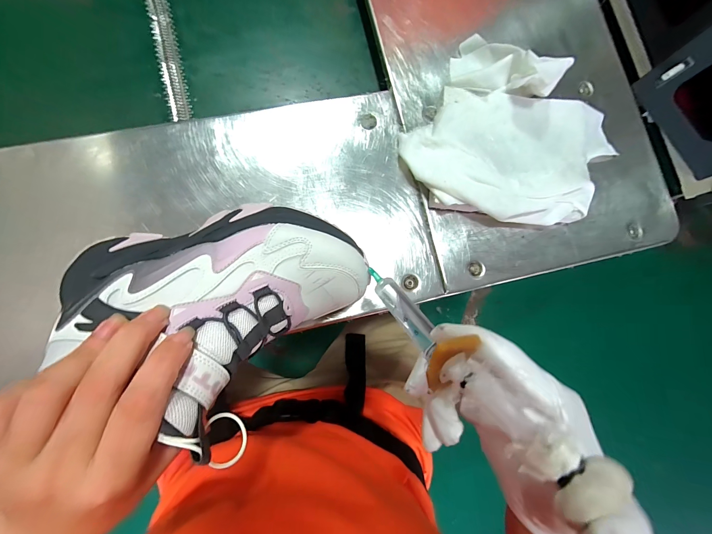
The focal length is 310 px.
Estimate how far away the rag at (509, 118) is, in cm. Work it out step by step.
Edges: (399, 153), (618, 153)
True size ~ 22.4 cm
Size in the image = 618 - 399 = 219 px
Distance = focal length * true size / size in the image = 310 * 22.4 / 219 = 31.7 cm
